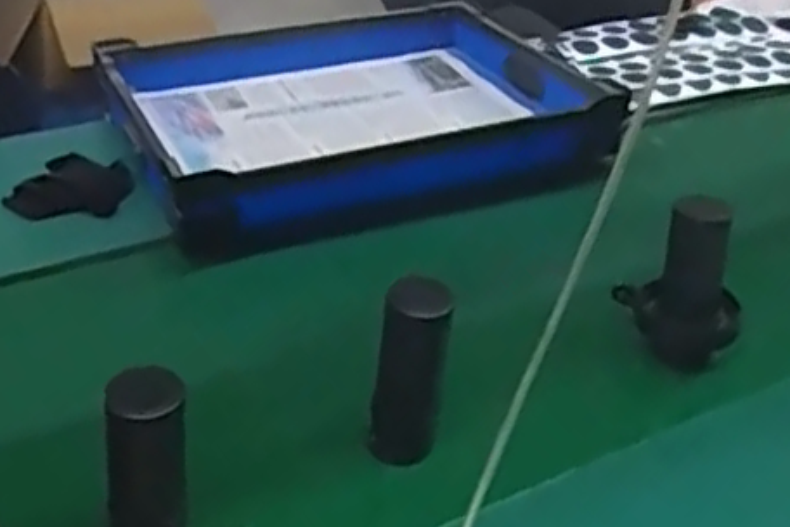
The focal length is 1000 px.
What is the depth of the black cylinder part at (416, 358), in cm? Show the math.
Edge pixels: (424, 276), (395, 465)
True span ≈ 16.1 cm
Span in the image = √((424 − 395)² + (465 − 276)²) = 191 px
Depth = focal length × true span ÷ span in the image = 1000 × 16.1 ÷ 191 = 84.3 cm
